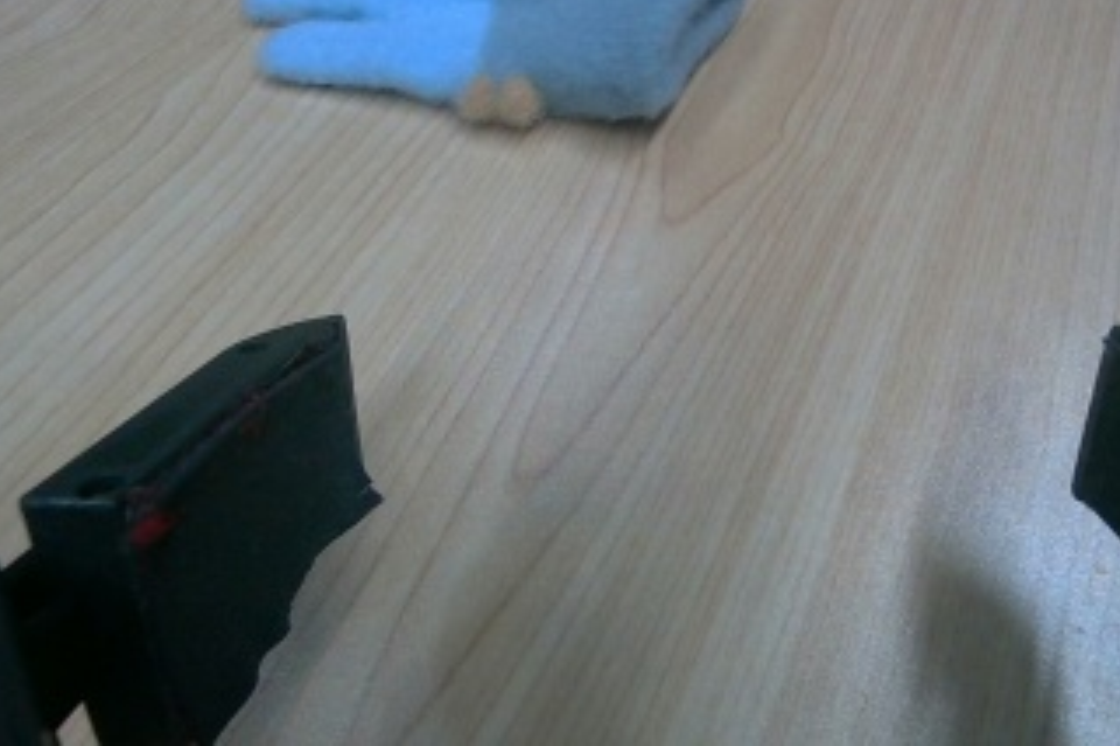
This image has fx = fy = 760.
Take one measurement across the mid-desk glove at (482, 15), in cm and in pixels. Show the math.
Physical size ≈ 12.6 cm
Opposite edges: (250, 15), (736, 15)
Apparent size = 736 - 250 = 486 px
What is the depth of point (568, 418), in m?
0.126
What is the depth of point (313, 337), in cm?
8.4
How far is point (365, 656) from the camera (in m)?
0.107
